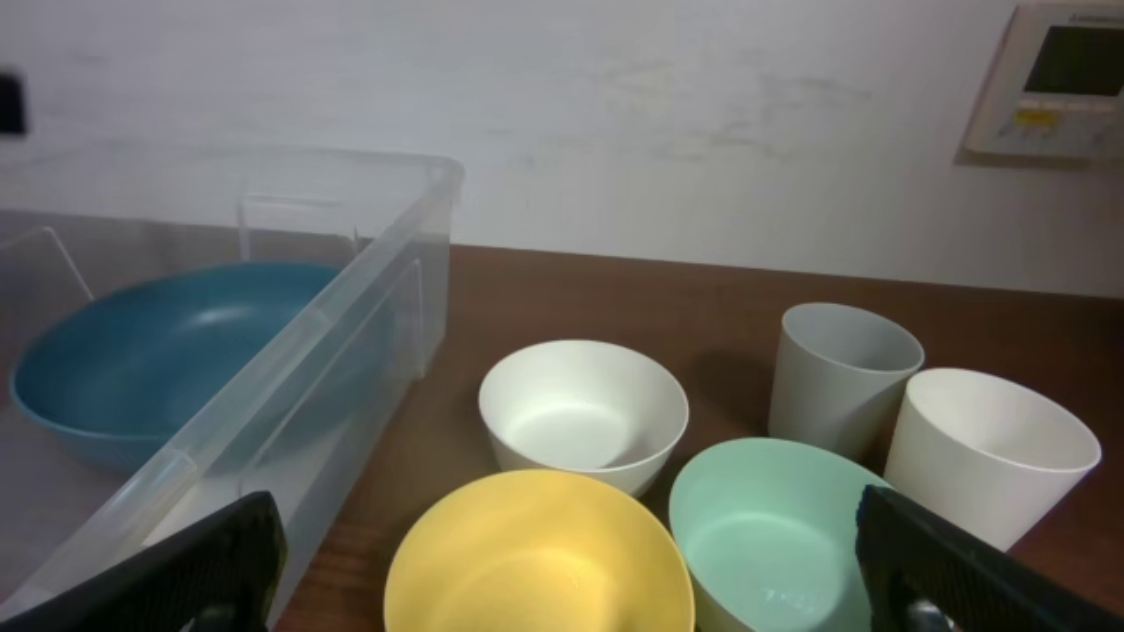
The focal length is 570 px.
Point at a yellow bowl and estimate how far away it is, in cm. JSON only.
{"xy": [536, 553], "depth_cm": 27.9}
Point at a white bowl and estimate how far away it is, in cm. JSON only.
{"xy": [583, 402], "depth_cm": 38.1}
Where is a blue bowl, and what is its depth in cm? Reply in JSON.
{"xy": [123, 371], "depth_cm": 36.9}
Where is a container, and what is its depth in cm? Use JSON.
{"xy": [127, 213], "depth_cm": 43.6}
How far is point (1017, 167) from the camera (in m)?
0.536
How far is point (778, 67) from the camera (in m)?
0.516
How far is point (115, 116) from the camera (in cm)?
60.1
